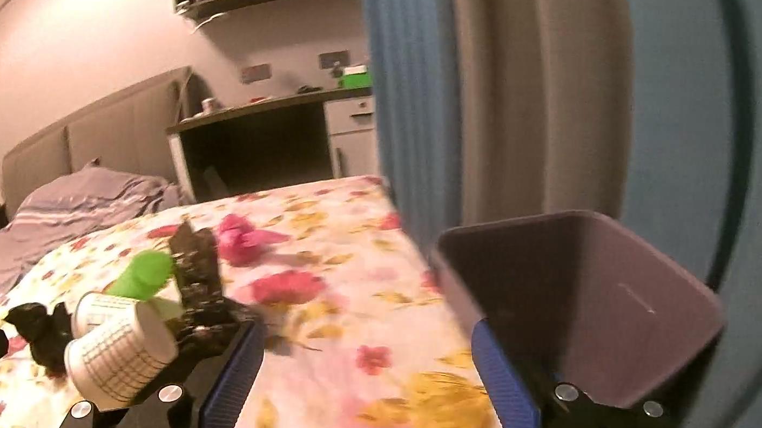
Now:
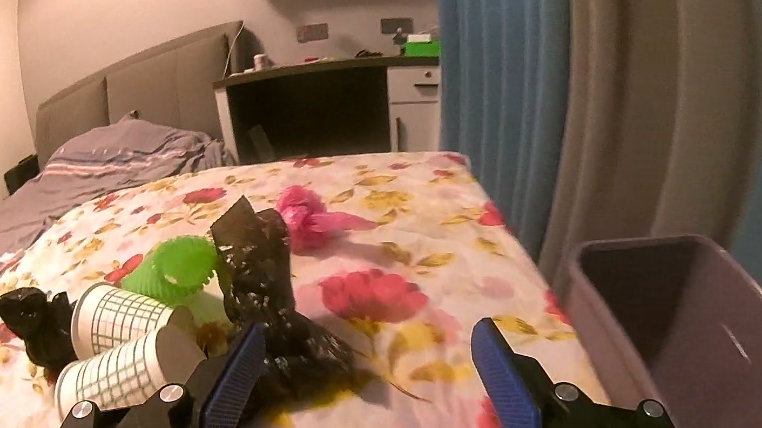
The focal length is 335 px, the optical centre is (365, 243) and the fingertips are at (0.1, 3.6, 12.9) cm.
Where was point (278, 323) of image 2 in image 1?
[211, 302]
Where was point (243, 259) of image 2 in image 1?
[189, 261]
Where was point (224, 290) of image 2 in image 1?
[179, 290]
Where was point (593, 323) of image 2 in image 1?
[449, 286]
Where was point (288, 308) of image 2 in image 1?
[220, 292]
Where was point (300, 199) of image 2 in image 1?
[234, 223]
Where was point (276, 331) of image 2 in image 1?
[210, 308]
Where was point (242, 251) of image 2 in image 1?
[188, 256]
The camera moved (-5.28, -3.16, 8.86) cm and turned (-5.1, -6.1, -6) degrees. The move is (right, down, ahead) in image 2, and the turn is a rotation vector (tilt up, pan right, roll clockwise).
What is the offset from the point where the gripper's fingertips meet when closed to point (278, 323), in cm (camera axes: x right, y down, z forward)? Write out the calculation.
In image 1: (211, 302)
Lens distortion: small
With the camera's turn undone = (211, 302) rotated by (5.1, 6.1, 6) degrees = (250, 256)
Parallax in y = 256 - 323 = -67 px
Pixels from centre = 256 - 243 = 13 px
Depth = (focal length * move down - pixels from centre * move ahead) / parallax = (335 * (-3.16) - 13 * 8.86) / (-67) = (-1058.6 - 115.18) / (-67) = -1173.78 / (-67) = 17.5 cm
Right of the camera ~ -4.8 cm
Down from the camera ~ 4.4 cm
From the fingertips = (right, down, depth) - fingertips = (-4.8, 4.4, 17.5) - (0.1, 3.6, 12.9) = (-4.9, 0.8, 4.6) cm
If I closed now, would that point be between the fingertips? no
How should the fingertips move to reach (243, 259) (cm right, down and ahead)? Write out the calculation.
In image 1: (189, 261)
Lens distortion: large, but it has little effect on this depth
With the camera's turn undone = (189, 261) rotated by (5.1, 6.1, 6) degrees = (233, 215)
Parallax in y = 215 - 259 = -44 px
Pixels from centre = 215 - 243 = -28 px
Depth = (focal length * move down - pixels from centre * move ahead) / parallax = (335 * (-3.16) - (-28) * 8.86) / (-44) = (-1058.6 - (-248.08)) / (-44) = -810.52 / (-44) = 18.4 cm
Right of the camera ~ -7.1 cm
Down from the camera ~ 1.0 cm
From the fingertips = (right, down, depth) - fingertips = (-7.1, 1.0, 18.4) - (0.1, 3.6, 12.9) = (-7.2, -2.6, 5.5) cm
If I closed now, would that point be between the fingertips? no
